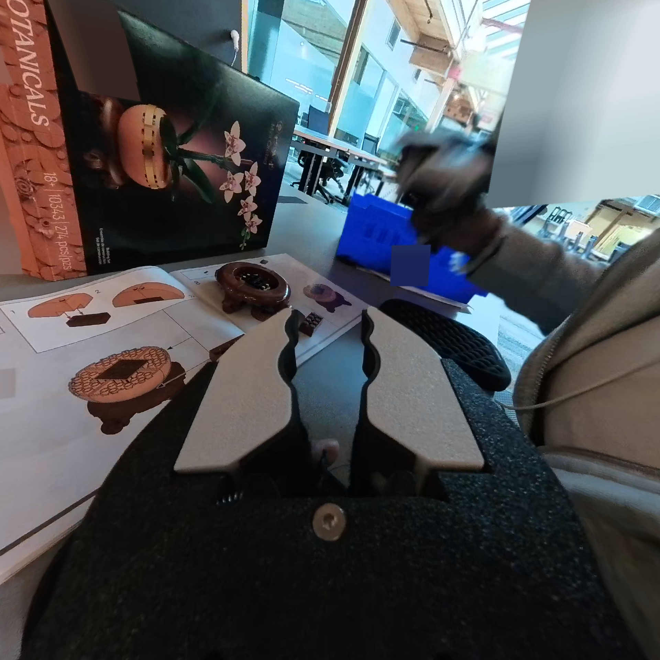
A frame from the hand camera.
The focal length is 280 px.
(1) The point at x=591, y=232 closer than the point at x=524, y=324?
Solution: Nope
(2) Which of the point at x=593, y=441 and the point at x=46, y=542 is at the front, depth-wise? Answer in a sentence.
Solution: The point at x=46, y=542 is closest.
(3) Please estimate how far the point at x=454, y=338 lies from the point at x=593, y=441. Tell me briefly.
Solution: Approximately 7.9 inches.
